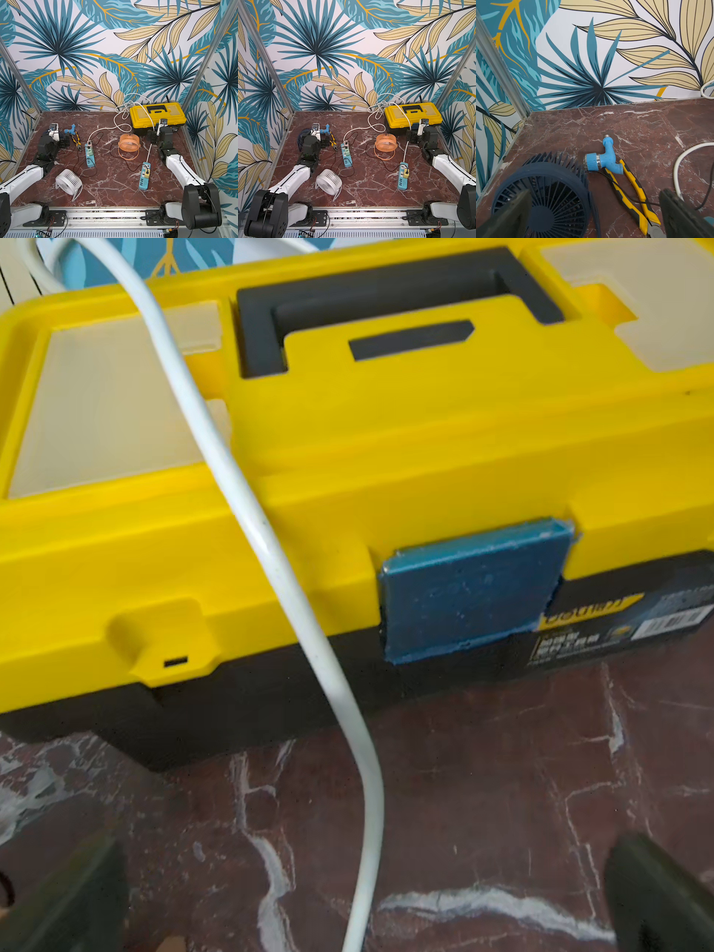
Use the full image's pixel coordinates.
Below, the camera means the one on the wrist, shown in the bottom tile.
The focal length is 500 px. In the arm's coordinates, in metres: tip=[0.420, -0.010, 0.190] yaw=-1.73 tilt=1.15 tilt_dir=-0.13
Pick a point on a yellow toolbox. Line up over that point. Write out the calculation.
Yellow toolbox: pixel (395, 444)
Going straight down, the gripper lands at: (387, 950)
Offset right in the image ≈ 0.007 m
Offset up in the image ≈ 0.114 m
Image right, in the arm's axes = (cos(yaw), sin(yaw)) = (cos(-1.73), sin(-1.73)) = (-0.159, -0.987)
Image up, in the arm's axes = (-sin(yaw), cos(yaw)) = (0.987, -0.159)
Move = offset right × image right + offset up × image up = 0.007 × (-0.159, -0.987) + 0.114 × (0.987, -0.159) = (0.111, -0.025) m
Goal = tip + move = (0.420, -0.010) + (0.111, -0.025) = (0.531, -0.035) m
Length of the move = √(0.111² + (-0.025)²) = 0.114 m
Lined up before moving (within 0.02 m)? 0.114 ≥ 0.02, so no
